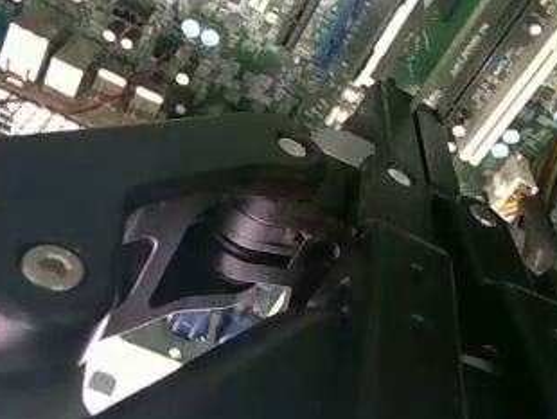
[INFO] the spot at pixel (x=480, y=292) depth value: 106 mm
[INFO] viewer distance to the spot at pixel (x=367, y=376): 74 mm
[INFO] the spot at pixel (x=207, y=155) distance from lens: 103 mm
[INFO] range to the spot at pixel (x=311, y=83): 332 mm
